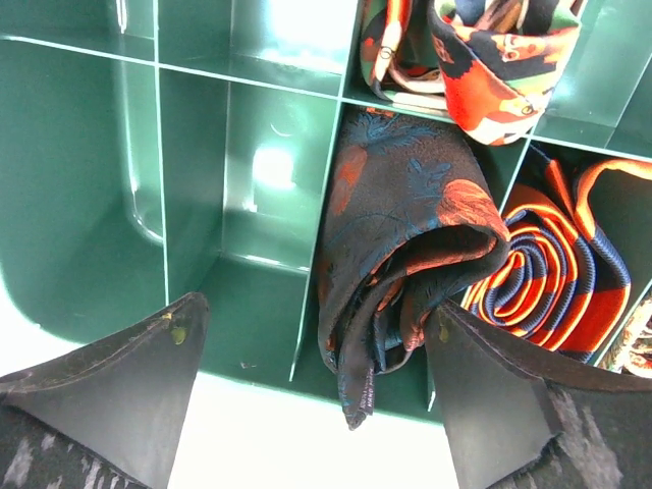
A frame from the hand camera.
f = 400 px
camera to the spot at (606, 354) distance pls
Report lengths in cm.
Estimated at 16.2 cm.
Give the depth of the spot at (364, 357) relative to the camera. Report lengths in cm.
Maybe 14.9 cm.
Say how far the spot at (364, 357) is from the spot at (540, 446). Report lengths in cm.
Around 8.5 cm, point to point.
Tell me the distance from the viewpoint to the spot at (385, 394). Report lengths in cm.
Maybe 18.1 cm.
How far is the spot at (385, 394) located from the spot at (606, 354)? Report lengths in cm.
About 9.3 cm.
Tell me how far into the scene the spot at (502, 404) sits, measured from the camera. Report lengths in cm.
That's 8.1 cm.
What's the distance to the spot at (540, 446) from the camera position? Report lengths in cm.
It's 6.6 cm away.
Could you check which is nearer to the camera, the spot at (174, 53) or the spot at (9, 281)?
That's the spot at (174, 53).
